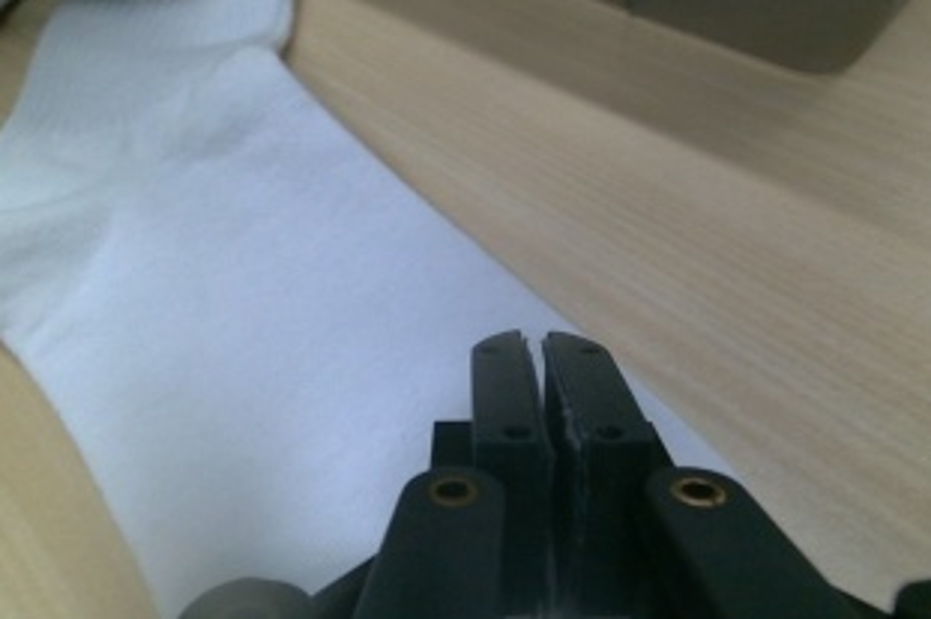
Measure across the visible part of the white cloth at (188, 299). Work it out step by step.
Real size ~ 8.5 cm
Endpoints: (57, 411), (363, 152)
Apparent size = sqrt((363 - 57)**2 + (411 - 152)**2) = 401 px
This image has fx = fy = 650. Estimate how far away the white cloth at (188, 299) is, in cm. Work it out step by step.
Distance from the camera = focal length * real size / apparent size = 650 * 8.5 / 401 = 13.8 cm
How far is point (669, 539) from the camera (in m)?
0.06
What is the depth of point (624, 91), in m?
0.15
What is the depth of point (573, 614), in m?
0.08
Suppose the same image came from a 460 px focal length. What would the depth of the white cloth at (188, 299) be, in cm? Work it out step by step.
Distance from the camera = focal length * real size / apparent size = 460 * 8.5 / 401 = 9.8 cm
